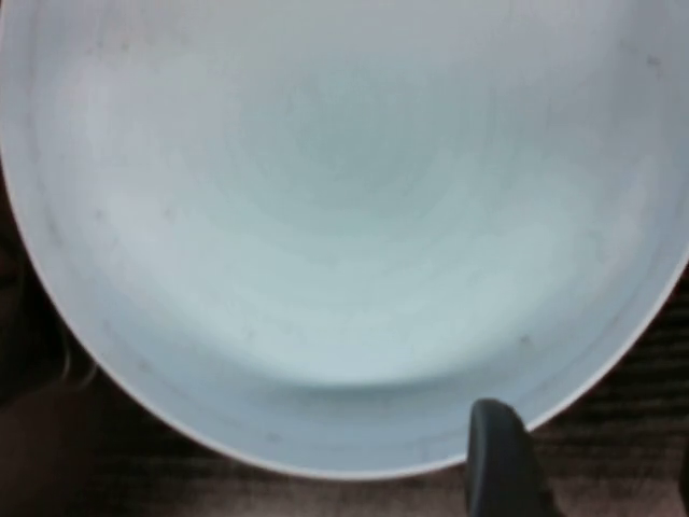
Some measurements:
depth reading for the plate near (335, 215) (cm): 20.6
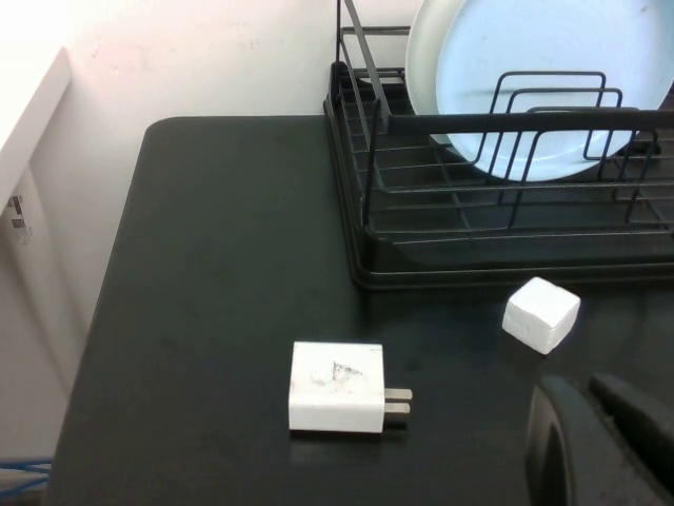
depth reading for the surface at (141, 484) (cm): 34.8
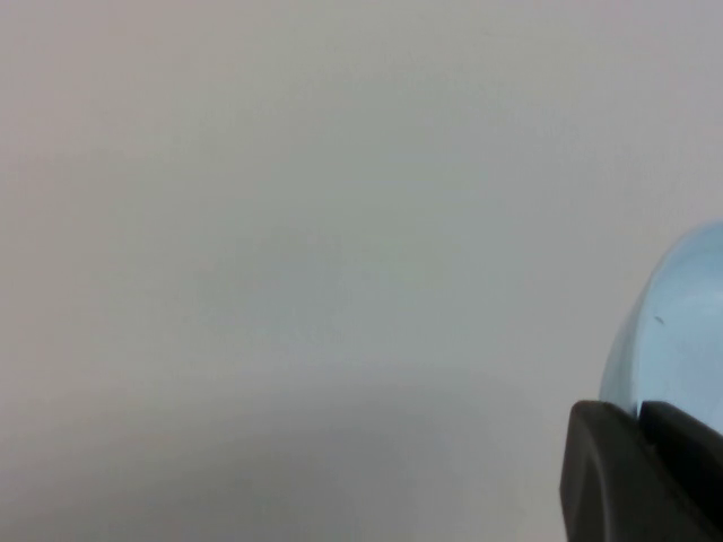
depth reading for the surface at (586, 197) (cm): 32.2
